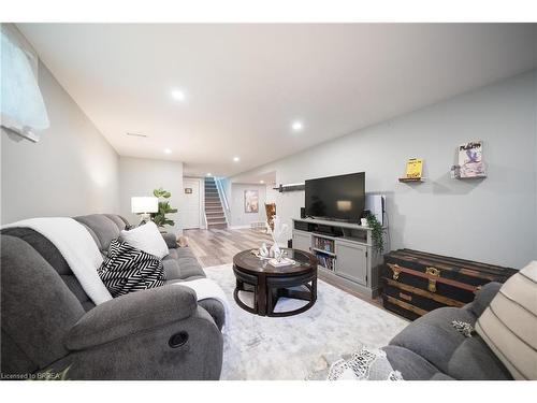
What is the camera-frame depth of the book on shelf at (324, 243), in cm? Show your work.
Edges: (313, 242), (334, 247)
Real size across the line of sight ≈ 33.5 cm
Size in the image = √((334 − 313)² + (247 − 242)²) = 22 px
Focal length ≈ 190 px
Distance from the camera = focal length × real size / size in the image = 190 × 33.5 / 22 = 289.3 cm
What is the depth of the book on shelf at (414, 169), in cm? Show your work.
Edges: (414, 157), (414, 179)
Real size across the line of sight ≈ 25.3 cm
Size in the image = 179 − 157 = 22 px
Distance from the camera = focal length × real size / size in the image = 190 × 25.3 / 22 = 218.5 cm
